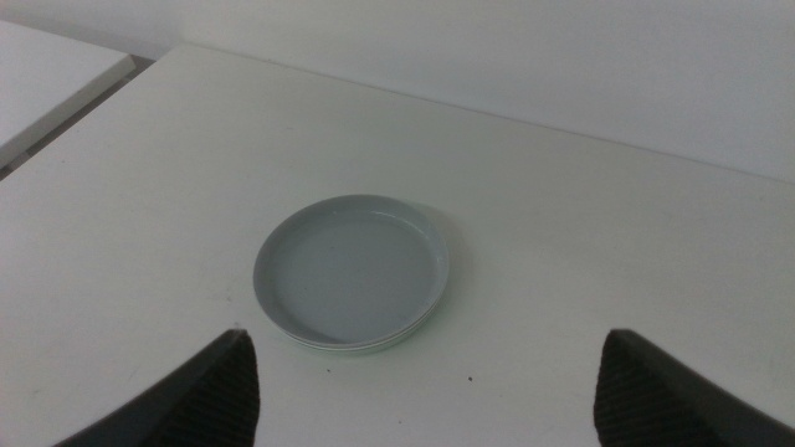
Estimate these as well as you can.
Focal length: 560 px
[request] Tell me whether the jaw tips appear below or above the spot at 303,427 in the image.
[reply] above
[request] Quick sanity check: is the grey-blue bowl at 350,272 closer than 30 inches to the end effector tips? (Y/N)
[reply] Y
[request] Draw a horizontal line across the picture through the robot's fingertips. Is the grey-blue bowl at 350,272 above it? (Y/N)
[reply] Y
